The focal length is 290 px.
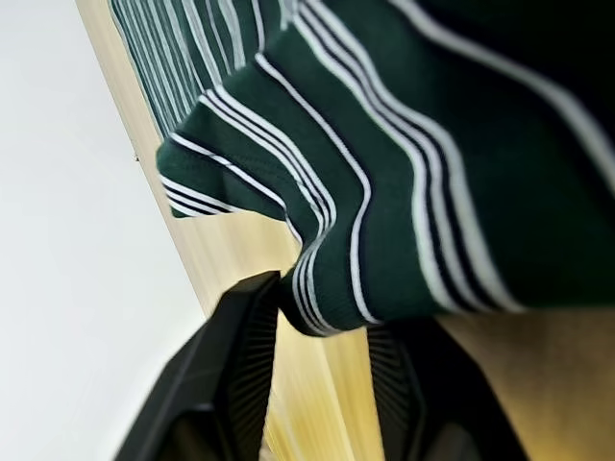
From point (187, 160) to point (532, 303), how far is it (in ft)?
0.400

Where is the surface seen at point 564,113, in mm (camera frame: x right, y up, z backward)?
(38, 20, -43)

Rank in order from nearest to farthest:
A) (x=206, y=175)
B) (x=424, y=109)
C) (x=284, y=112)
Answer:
(x=424, y=109) < (x=284, y=112) < (x=206, y=175)

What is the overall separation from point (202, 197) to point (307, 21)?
0.265 ft

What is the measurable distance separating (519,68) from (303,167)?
0.055 meters

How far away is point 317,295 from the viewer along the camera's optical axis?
7.4 cm

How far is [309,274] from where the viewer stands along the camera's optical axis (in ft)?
0.249

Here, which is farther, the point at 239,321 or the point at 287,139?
the point at 287,139

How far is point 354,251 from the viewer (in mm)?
67

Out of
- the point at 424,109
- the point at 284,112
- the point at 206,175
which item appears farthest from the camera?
the point at 206,175

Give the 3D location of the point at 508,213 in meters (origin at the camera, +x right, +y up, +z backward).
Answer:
(0.036, 0.007, -0.054)

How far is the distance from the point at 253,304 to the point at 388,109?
0.055 metres

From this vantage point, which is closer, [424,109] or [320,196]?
[424,109]

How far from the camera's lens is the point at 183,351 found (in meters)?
0.061

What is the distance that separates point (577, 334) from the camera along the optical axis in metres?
0.064

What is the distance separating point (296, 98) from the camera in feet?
0.262

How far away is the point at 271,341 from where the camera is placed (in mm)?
78

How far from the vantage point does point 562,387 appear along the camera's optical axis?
71 millimetres

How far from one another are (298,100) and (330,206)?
0.030 metres

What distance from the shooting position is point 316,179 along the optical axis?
0.280 ft

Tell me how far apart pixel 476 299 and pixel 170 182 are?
127mm

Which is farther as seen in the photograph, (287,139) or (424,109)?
(287,139)

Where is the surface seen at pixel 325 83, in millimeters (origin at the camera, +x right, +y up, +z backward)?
(3, 42, -74)
